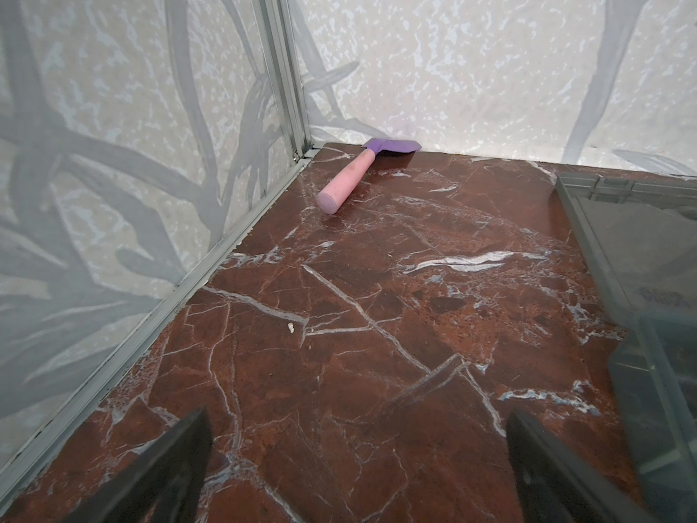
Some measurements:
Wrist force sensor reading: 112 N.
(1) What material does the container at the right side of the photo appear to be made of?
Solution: Translucent plastic.
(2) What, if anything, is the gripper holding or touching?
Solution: The gripper does not appear to be holding or touching any object.
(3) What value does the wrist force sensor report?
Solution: The wrist force sensor reports a value of 112 N.
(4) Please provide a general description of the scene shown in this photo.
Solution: The photo shows a reddish-brown, marble-patterned surface with pale veins, enclosed at the left and back by light panels with a grey branch-like pattern. A utensil with a pink handle and a purple head lies near the back corner, and a translucent plastic container stands at the right. Two dark, blurred gripper fingers are visible at the bottom edge.
(5) The spatula at (348, 181) nearer to the lens than pixel (55, 244)? (Y/N)
Solution: N
